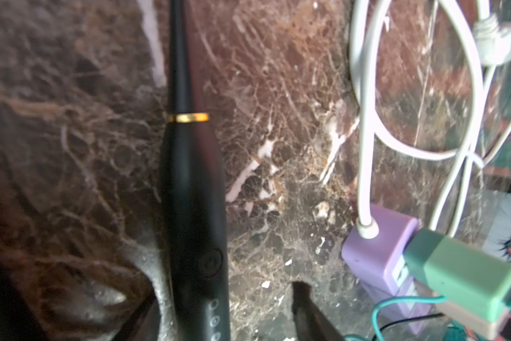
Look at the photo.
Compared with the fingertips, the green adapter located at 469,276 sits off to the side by 0.141 m to the right.
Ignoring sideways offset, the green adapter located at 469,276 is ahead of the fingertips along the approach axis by 0.027 m.
